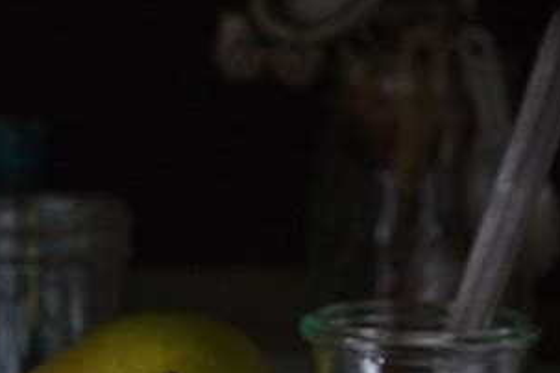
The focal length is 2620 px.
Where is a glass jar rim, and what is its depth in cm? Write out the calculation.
Position in the image: (411, 329)
Endpoints: (300, 324), (538, 335)
Size in pixels = sqrt((538 - 300)^2 + (335 - 324)^2) = 238 px
Actual size ≈ 7.0 cm
Depth = focal length * actual size / size in pixels = 2620 * 7.0 / 238 = 77.1 cm
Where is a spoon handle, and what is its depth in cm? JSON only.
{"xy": [525, 165], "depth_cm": 74.4}
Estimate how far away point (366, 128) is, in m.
1.084
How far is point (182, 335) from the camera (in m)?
0.816
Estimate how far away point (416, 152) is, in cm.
107.1
